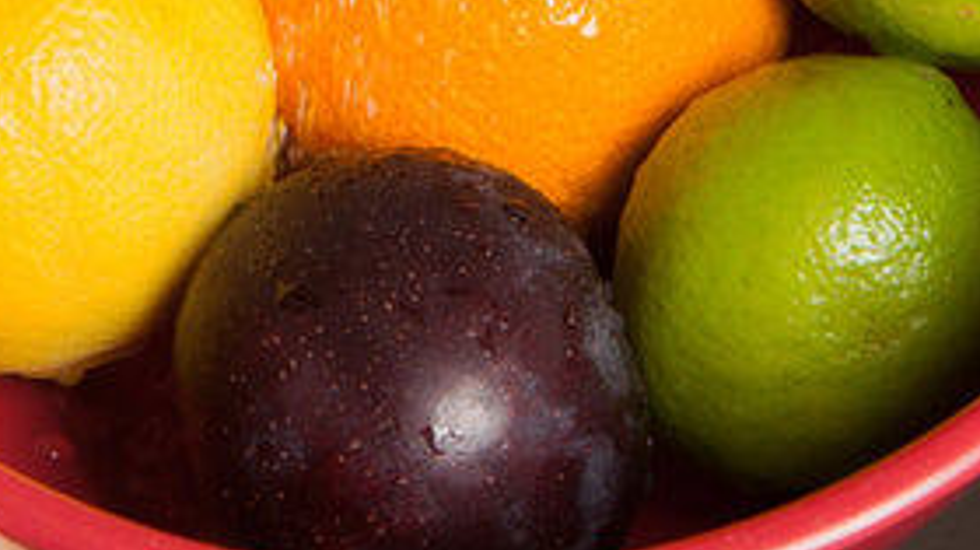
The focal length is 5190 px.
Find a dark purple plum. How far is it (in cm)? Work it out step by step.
Location: (407, 373)
Endpoints: (187, 292), (645, 457)
Span in pixels = √((645 - 187)² + (457 - 292)²) = 487 px
Actual span ≈ 6.4 cm
Depth = focal length × actual span / span in pixels = 5190 × 6.4 / 487 = 68.2 cm
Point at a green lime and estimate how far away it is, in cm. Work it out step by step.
Location: (820, 264)
Endpoints: (691, 453), (946, 75)
Span in pixels = √((946 - 691)² + (453 - 75)²) = 456 px
Actual span ≈ 6.2 cm
Depth = focal length × actual span / span in pixels = 5190 × 6.2 / 456 = 70.6 cm
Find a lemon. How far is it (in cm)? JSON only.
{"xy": [22, 82], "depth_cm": 69.3}
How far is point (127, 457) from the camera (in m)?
0.750
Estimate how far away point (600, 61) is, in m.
0.746
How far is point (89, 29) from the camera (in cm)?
69.8
